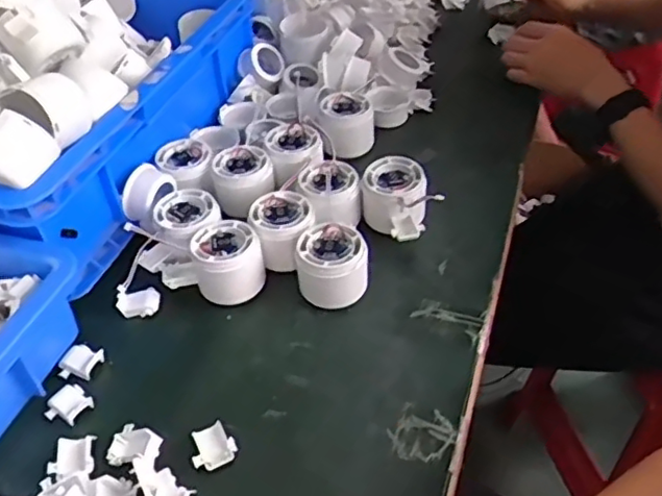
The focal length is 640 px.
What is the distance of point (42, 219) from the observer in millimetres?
488

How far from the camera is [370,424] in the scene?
463 mm

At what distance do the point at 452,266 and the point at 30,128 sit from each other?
36.1cm

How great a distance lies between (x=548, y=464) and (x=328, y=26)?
0.84 meters

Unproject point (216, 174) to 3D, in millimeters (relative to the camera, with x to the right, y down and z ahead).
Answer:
(-109, -70, 612)

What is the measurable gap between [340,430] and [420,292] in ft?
0.49

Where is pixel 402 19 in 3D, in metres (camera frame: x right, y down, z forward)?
(0.097, -0.310, 0.872)

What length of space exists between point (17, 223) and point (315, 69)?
1.337ft

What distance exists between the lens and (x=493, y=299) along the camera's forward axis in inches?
21.40

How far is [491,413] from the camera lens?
1240 millimetres

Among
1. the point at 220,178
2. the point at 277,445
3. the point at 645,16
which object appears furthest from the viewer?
the point at 645,16

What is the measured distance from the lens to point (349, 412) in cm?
47.0

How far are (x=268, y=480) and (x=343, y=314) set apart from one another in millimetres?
152

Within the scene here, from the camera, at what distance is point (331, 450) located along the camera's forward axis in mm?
452

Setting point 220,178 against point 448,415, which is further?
point 220,178

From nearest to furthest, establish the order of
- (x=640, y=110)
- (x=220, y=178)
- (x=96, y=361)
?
(x=96, y=361)
(x=220, y=178)
(x=640, y=110)

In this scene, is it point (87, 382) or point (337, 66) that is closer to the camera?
point (87, 382)

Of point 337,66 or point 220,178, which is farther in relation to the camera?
point 337,66

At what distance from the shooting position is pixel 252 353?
0.52m

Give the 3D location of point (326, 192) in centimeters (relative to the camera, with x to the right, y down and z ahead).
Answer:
(-0.4, -5.0, 57.8)

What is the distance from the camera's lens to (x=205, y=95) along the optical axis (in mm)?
702

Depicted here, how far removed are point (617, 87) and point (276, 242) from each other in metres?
0.49

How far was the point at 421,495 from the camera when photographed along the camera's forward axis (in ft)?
1.39
